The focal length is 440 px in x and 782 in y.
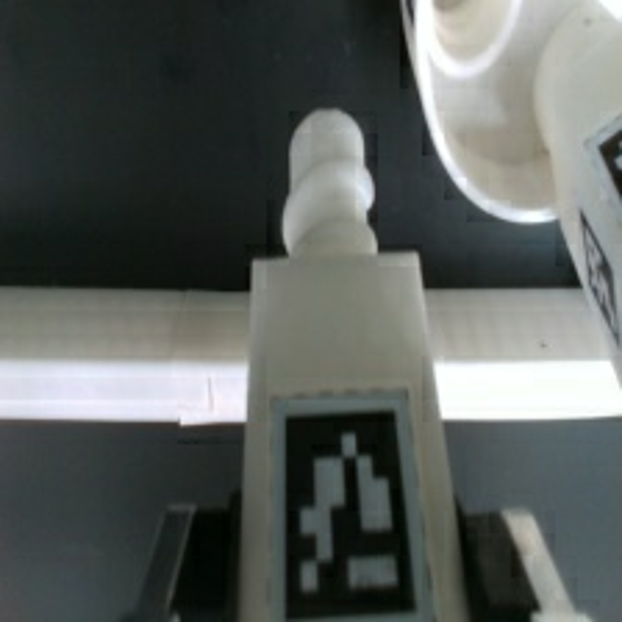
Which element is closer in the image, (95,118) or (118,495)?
(95,118)

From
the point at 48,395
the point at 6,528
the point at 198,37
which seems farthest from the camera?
the point at 6,528

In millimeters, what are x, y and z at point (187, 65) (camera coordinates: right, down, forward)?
(-51, -54, 175)

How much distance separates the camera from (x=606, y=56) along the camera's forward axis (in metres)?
0.140

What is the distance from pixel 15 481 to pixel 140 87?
175 mm

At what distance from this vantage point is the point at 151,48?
173 mm

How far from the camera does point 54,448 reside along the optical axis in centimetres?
25.2

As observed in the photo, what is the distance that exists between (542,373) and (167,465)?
0.199 metres

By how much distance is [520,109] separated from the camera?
0.565 ft

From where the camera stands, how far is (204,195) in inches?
7.68

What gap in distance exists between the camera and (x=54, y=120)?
18.3 cm

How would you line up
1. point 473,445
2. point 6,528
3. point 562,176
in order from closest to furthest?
1. point 562,176
2. point 473,445
3. point 6,528

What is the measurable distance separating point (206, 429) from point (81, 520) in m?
0.096

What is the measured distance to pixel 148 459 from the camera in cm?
25.5

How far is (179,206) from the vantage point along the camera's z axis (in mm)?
197

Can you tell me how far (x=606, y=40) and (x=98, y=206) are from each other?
0.201 metres

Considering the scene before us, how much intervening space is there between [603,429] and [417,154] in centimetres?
15.1

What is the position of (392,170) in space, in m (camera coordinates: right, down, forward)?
(0.034, -0.033, 0.191)

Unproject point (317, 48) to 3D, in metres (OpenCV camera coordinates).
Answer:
(0.001, -0.057, 0.173)

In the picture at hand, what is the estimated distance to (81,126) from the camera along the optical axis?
184mm

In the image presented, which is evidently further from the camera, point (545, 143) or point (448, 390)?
point (448, 390)

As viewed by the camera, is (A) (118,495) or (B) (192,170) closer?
(B) (192,170)
